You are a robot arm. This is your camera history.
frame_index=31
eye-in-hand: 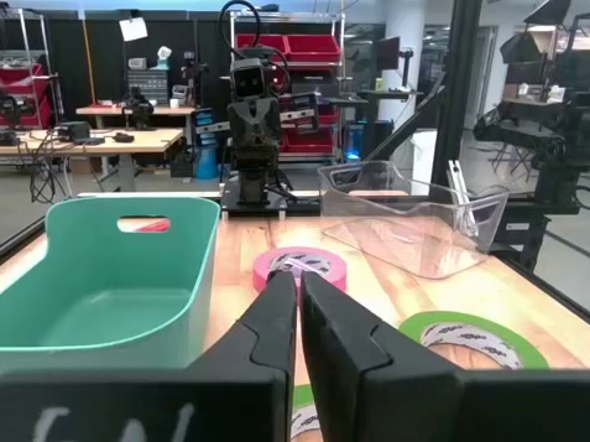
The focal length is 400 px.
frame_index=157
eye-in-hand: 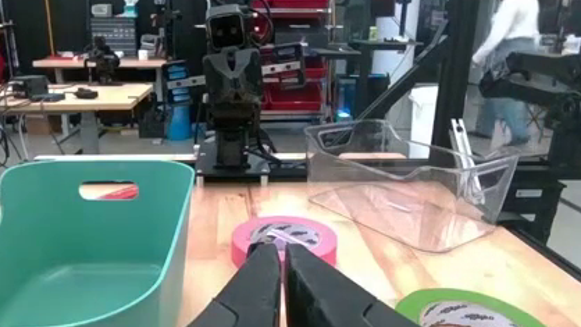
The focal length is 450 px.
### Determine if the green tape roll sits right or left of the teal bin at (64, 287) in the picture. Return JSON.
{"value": "right"}

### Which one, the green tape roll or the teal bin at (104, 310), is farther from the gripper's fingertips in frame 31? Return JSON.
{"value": "teal bin"}

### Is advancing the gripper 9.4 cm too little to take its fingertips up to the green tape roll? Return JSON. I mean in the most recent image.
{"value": true}

